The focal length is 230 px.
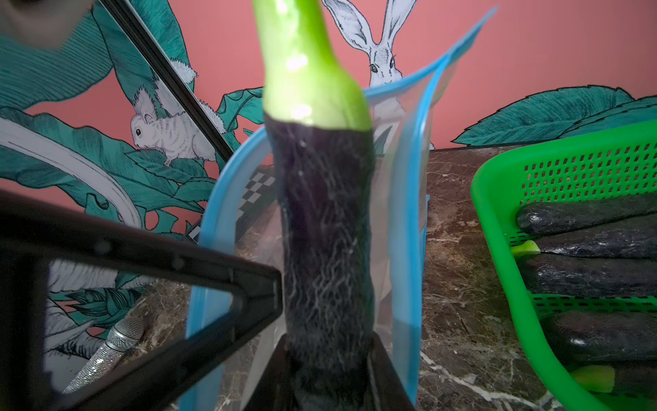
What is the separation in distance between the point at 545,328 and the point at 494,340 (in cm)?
5.2

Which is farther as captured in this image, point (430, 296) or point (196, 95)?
point (196, 95)

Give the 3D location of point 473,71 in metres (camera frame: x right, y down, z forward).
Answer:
(0.251, -0.220, 0.388)

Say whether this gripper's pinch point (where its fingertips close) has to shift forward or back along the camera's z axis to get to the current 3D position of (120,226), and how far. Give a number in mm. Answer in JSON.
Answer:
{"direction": "back", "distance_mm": 42}

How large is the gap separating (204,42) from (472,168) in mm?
618

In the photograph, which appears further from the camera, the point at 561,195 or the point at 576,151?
the point at 561,195

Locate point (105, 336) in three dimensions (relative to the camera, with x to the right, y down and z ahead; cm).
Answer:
(-49.8, 26.5, 52.0)

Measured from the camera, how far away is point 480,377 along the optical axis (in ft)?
0.789

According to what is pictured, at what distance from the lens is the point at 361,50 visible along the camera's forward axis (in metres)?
0.427

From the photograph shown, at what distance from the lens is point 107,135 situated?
51.0cm

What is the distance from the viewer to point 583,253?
247 mm

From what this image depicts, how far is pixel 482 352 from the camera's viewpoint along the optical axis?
252 millimetres

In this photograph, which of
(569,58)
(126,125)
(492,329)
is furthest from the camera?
(126,125)

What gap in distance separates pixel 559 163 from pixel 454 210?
0.133m

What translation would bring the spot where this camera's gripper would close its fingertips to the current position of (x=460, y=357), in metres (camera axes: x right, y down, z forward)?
(0.150, 0.101, 0.162)

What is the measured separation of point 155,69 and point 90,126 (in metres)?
0.205

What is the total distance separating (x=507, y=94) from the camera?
0.393m

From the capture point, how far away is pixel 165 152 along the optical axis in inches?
24.04

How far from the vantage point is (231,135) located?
700mm

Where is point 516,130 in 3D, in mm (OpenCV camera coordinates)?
(354, -140, 427)

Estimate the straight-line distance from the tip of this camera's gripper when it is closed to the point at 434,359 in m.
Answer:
0.235

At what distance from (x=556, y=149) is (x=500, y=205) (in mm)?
78

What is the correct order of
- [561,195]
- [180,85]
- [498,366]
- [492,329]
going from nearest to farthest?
1. [498,366]
2. [492,329]
3. [561,195]
4. [180,85]

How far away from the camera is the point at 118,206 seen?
1.735 feet

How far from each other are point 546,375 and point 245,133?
72.1cm

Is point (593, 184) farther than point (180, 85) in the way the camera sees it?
No

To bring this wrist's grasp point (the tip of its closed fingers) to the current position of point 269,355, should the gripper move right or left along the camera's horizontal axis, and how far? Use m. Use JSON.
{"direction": "left", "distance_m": 0.080}
